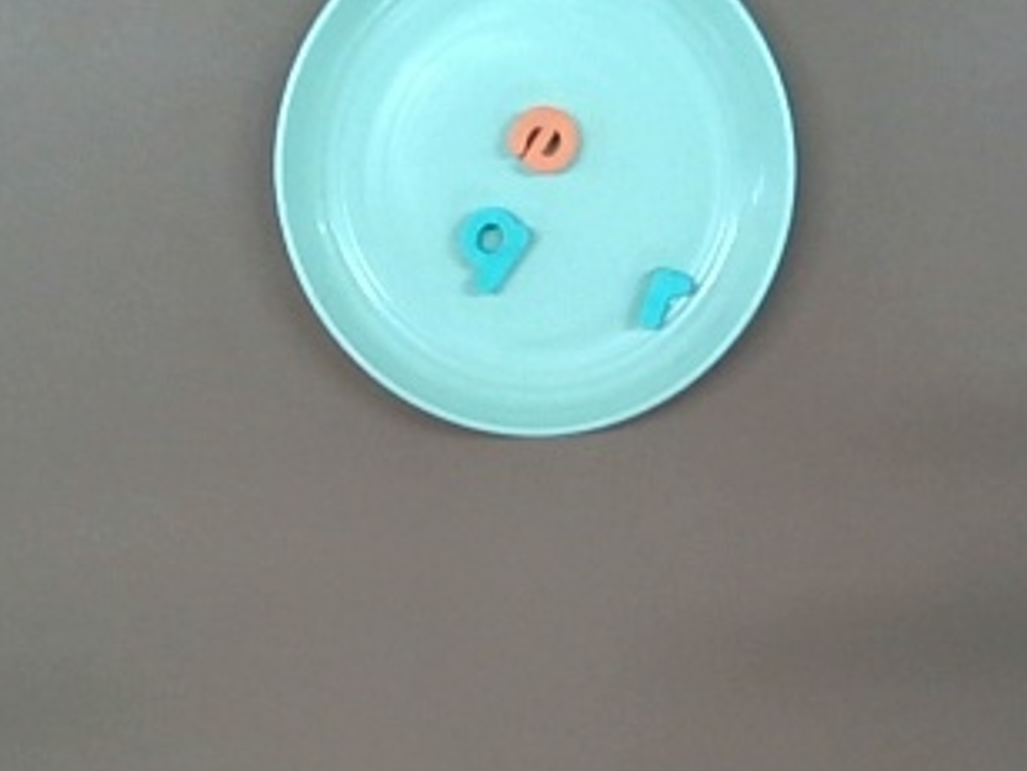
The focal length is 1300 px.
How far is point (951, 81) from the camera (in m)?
0.505
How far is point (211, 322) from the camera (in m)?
0.533
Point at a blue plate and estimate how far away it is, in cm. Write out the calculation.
Location: (511, 5)
Endpoints: (275, 168), (795, 168)
Apparent size = 795 − 275 = 520 px
Actual size ≈ 19.9 cm
Depth = focal length × actual size ÷ apparent size = 1300 × 19.9 ÷ 520 = 49.7 cm
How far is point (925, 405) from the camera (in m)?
0.542
